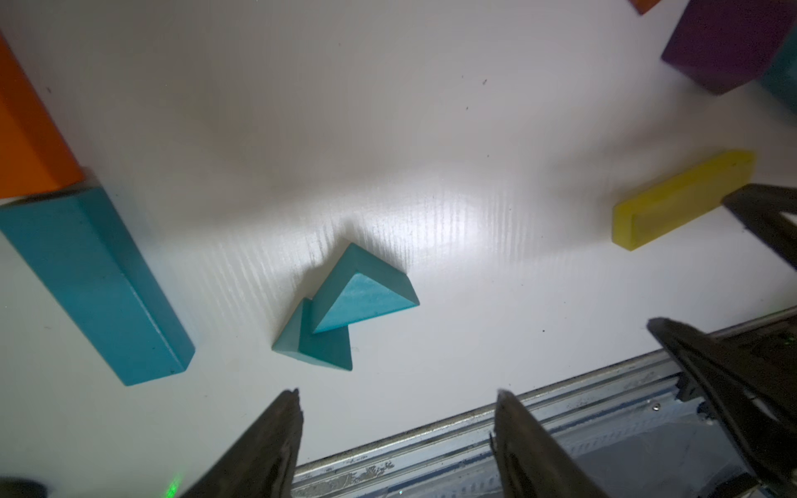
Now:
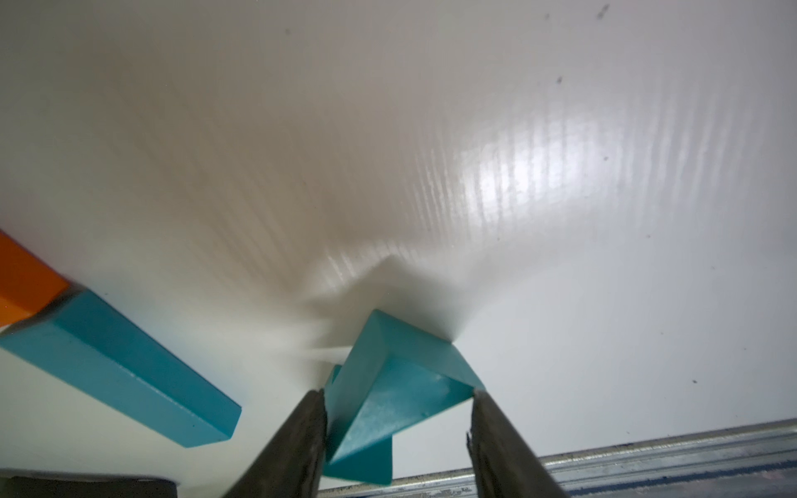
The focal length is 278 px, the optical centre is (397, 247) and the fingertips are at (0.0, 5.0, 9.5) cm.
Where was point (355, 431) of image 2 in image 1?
[330, 314]
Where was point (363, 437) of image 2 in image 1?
[335, 319]
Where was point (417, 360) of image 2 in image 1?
[376, 279]
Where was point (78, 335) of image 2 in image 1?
[89, 219]
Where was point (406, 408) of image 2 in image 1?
[365, 307]
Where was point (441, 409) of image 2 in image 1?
[388, 312]
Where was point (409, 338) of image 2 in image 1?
[374, 263]
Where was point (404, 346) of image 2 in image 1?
[369, 268]
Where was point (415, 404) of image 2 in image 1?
[371, 305]
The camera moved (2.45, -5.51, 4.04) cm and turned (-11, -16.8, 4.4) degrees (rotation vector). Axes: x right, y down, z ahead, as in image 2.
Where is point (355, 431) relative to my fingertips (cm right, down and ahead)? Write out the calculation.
Match in image 1: (330, 314)
Lens distortion: small
Without the rotation = (330, 314) rotated by (11, 16.8, -4.4) degrees = (417, 260)
Shift in y = 260 - 431 = -171 px
Pixels from centre = 260 - 247 = 13 px
Depth = (focal length · move down - pixels from centre · move ahead) / shift = (278 · (-5.51) - 13 · 4.04) / (-171) = (-1531.78 - 52.52) / (-171) = -1584.3 / (-171) = 9.3 cm
Right of the camera ≈ -1.4 cm
Down from the camera ≈ 5.7 cm
Offset = (right, down, depth) - fingertips = (-1.4, 5.7, 9.3) - (0.0, 5.0, 9.5) = (-1.4, 0.7, -0.2) cm
Between the fingers? yes
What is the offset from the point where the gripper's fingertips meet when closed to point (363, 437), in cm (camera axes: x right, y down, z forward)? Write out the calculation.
Match in image 1: (335, 319)
Lens distortion: small
Without the rotation = (335, 319) rotated by (11, 16.8, -4.4) degrees = (422, 264)
Shift in y = 264 - 437 = -173 px
Pixels from centre = 264 - 247 = 17 px
Depth = (focal length · move down - pixels from centre · move ahead) / shift = (278 · (-5.51) - 17 · 4.04) / (-173) = (-1531.78 - 68.68) / (-173) = -1600.46 / (-173) = 9.3 cm
Right of the camera ≈ -1.1 cm
Down from the camera ≈ 5.9 cm
Offset = (right, down, depth) - fingertips = (-1.1, 5.9, 9.3) - (0.0, 5.0, 9.5) = (-1.1, 0.9, -0.2) cm
Between the fingers? yes
